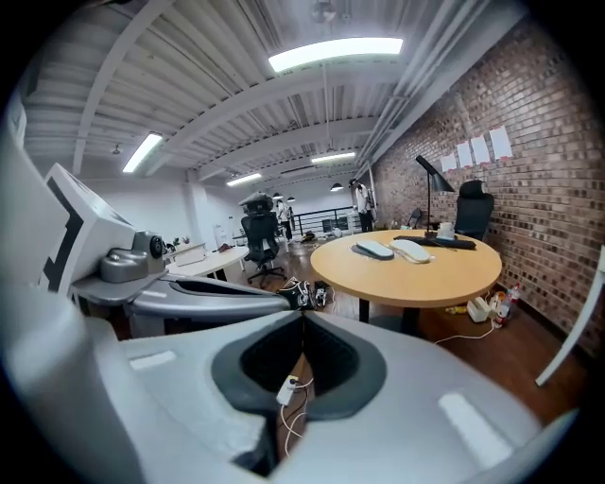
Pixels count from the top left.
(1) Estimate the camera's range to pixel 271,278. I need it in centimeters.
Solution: 236.2 centimeters.
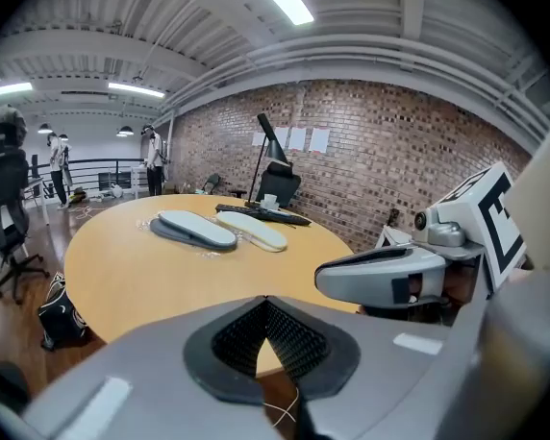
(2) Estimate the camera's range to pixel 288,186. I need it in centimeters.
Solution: 157.1 centimeters.
